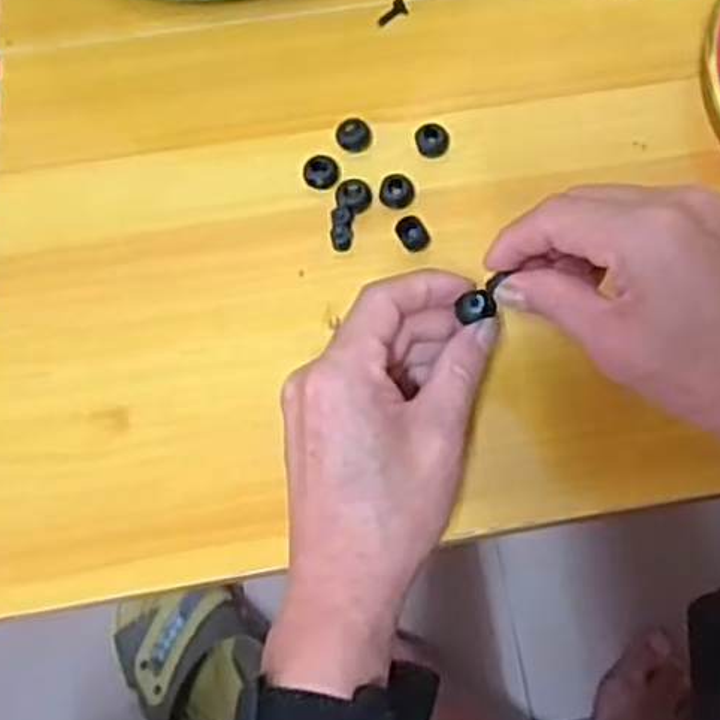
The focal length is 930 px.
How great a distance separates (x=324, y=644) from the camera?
1.148 feet

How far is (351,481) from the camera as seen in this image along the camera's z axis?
35.6 cm

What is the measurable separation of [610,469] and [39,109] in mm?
339

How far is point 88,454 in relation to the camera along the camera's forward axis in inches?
17.06

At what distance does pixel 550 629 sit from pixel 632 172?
51.2 cm

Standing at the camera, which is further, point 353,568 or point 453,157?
point 453,157

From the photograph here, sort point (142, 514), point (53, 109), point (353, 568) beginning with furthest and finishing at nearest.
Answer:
point (53, 109)
point (142, 514)
point (353, 568)

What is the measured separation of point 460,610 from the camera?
0.858 metres

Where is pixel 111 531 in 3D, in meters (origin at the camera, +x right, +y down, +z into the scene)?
(-0.105, 0.071, 0.430)

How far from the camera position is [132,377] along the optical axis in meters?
0.445

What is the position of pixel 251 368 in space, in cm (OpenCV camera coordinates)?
(-4.9, 0.1, 44.6)

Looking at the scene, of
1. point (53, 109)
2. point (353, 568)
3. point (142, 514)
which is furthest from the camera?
point (53, 109)

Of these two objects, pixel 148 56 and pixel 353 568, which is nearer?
pixel 353 568

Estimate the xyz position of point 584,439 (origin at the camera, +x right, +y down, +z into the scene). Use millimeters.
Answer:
(102, 34, 422)

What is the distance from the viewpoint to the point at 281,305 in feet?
1.490

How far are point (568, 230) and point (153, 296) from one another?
8.42 inches

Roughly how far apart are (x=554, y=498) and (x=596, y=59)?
0.846 feet

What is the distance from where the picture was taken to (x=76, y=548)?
1.405 ft

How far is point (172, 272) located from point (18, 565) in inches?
5.58

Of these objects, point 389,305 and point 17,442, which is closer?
point 389,305

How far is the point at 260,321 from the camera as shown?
0.451 metres

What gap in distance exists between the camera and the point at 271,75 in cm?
51.3

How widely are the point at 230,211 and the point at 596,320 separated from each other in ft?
0.689
